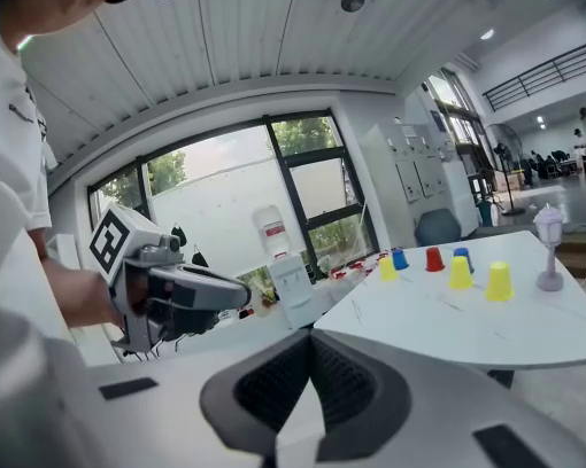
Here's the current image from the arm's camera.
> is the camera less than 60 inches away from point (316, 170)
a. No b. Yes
a.
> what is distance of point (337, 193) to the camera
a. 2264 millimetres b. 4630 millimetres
a.
